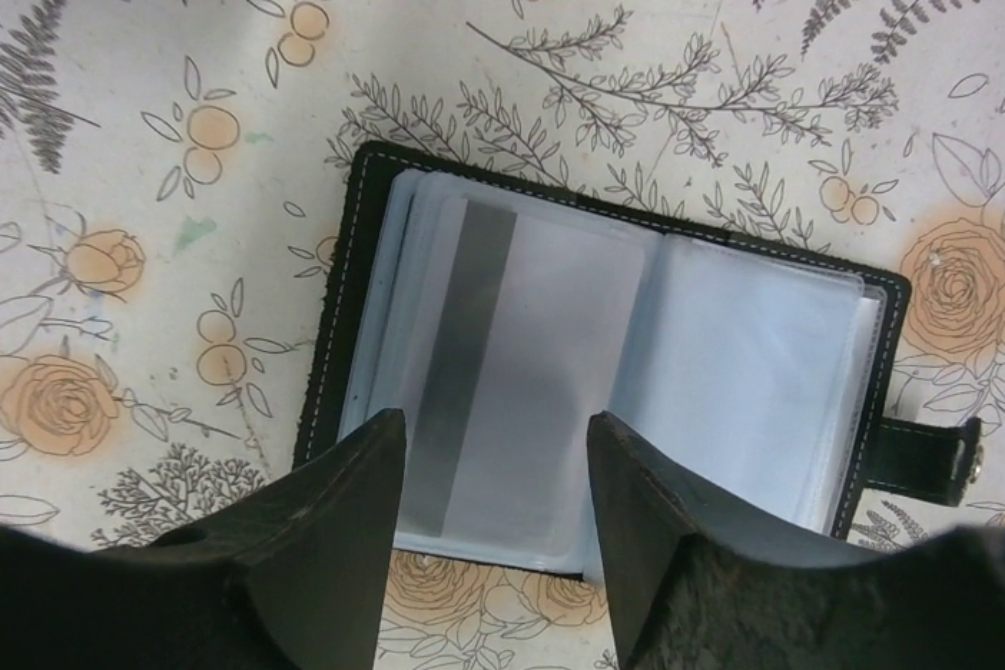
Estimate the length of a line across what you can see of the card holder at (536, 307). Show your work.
True size: about 16.6 cm
Opposite edges: (320, 326), (962, 491)
Apparent size = sqrt((962 - 320)^2 + (491 - 326)^2) = 663 px
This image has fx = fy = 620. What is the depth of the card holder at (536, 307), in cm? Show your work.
Depth = focal length * true size / apparent size = 620 * 16.6 / 663 = 15.5 cm
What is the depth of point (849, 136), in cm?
17.4
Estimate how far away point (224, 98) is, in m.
0.158
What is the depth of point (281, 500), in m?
0.090
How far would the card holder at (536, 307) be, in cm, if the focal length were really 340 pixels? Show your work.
Depth = focal length * true size / apparent size = 340 * 16.6 / 663 = 8.5 cm
